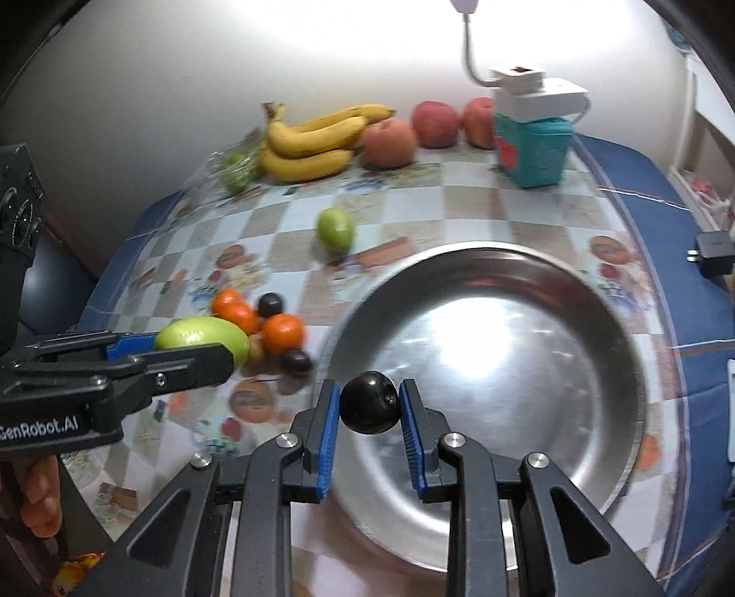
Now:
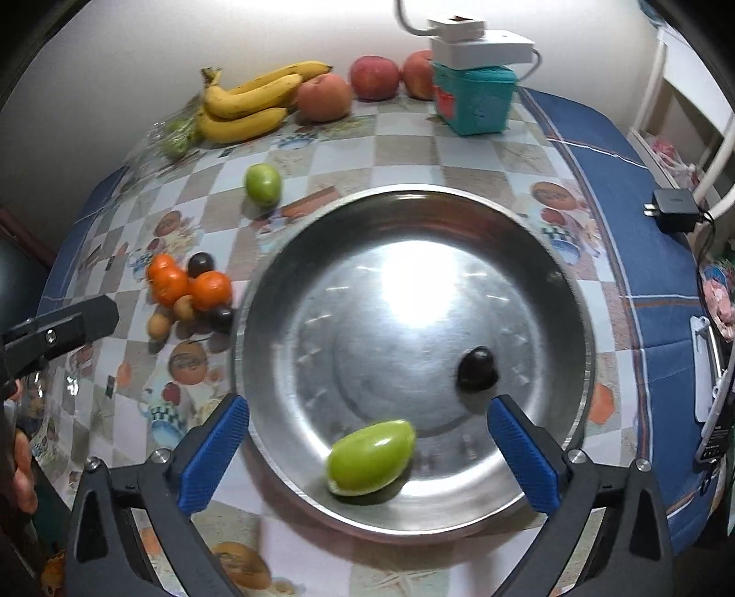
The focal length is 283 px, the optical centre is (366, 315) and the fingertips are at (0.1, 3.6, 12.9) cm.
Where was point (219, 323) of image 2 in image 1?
[290, 366]
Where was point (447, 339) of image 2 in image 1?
[518, 393]
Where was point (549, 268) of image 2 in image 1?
[612, 331]
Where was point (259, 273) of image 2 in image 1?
[341, 321]
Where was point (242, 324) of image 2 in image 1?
[322, 371]
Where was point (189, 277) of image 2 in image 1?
[259, 317]
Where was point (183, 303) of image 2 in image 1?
[252, 342]
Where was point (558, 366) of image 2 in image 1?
[613, 417]
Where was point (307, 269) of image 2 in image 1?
[387, 320]
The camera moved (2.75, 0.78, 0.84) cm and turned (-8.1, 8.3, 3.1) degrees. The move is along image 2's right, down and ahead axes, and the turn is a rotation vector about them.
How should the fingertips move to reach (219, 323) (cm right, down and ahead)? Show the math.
In image 1: (290, 366)
Lens distortion: too large to triangulate
Depth ≈ 19.4 cm
Right of the camera ≈ -11.1 cm
Down from the camera ≈ 0.6 cm
Offset = (right, down, depth) - fingertips = (-11.1, 0.6, 19.4) - (0.1, 3.6, 12.9) = (-11.2, -3.0, 6.5) cm
Would closing now pinch that exact spot? no
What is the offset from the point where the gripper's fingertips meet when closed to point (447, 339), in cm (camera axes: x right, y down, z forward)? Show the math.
In image 1: (518, 393)
Lens distortion: too large to triangulate
Depth ≈ 18.5 cm
Right of the camera ≈ 5.5 cm
Down from the camera ≈ 1.6 cm
Offset = (right, down, depth) - fingertips = (5.5, 1.6, 18.5) - (0.1, 3.6, 12.9) = (5.4, -2.0, 5.6) cm
Would closing now pinch that exact spot? no
